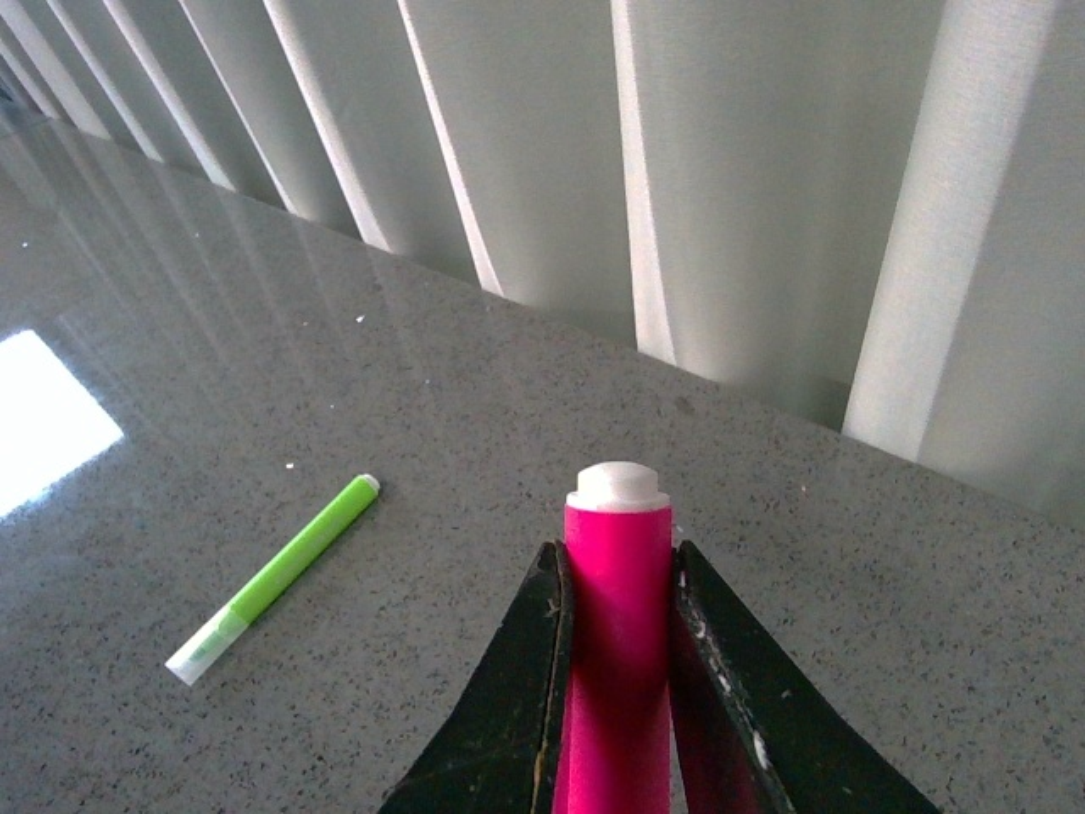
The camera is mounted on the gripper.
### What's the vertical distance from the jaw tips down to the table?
19.8 cm.

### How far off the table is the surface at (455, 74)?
16.8 cm.

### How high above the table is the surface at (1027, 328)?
9.0 cm.

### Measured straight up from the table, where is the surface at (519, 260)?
4.0 cm.

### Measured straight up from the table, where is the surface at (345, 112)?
13.1 cm.

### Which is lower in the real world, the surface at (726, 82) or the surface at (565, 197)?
The surface at (565, 197).

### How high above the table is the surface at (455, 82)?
16.3 cm.

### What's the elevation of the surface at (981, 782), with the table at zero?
0.0 cm.

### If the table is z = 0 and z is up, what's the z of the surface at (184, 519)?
0.0 cm.

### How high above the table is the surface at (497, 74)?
16.7 cm.

